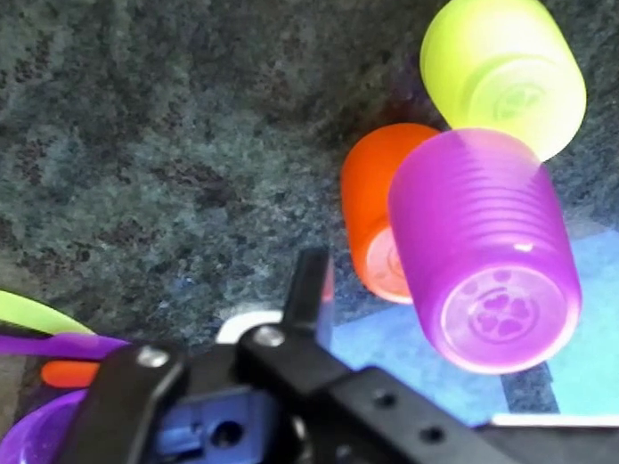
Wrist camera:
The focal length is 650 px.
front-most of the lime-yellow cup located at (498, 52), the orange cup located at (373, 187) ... lime-yellow cup
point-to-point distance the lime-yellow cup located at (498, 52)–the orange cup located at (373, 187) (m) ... 0.093
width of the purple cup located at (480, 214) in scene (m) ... 0.061
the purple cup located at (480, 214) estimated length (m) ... 0.101
